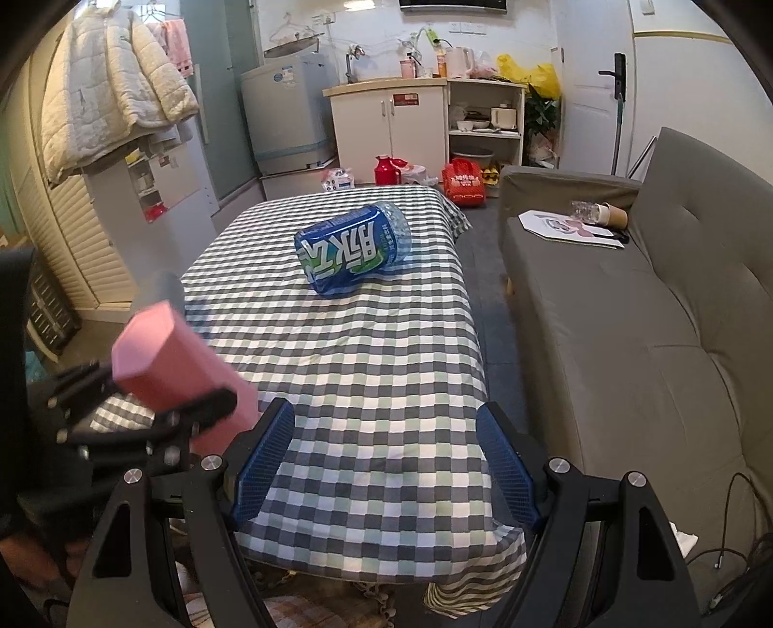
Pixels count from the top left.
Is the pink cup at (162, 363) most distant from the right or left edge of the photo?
Right.

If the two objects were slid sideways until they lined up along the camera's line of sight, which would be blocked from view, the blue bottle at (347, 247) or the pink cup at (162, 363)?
The blue bottle.

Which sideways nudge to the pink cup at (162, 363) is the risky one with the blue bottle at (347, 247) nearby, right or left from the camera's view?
Right.

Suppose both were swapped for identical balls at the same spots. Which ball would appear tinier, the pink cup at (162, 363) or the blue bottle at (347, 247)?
The blue bottle.

